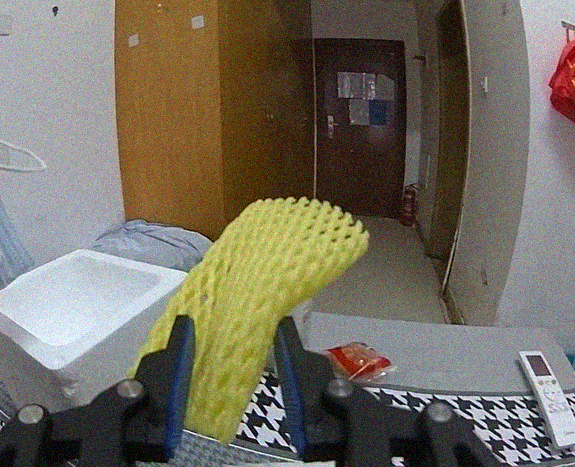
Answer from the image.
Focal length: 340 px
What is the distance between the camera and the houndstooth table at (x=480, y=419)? ~312 mm
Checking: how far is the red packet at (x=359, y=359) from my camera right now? ~404 mm
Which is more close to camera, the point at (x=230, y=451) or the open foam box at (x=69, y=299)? The point at (x=230, y=451)
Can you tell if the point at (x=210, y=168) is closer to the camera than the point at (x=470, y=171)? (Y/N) Y
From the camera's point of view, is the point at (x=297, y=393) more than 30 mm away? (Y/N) Y
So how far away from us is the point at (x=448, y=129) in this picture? ~2382 mm
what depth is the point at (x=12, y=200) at ~942 mm
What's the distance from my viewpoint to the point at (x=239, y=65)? ~1496 mm
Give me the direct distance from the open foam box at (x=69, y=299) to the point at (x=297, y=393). ~370 mm
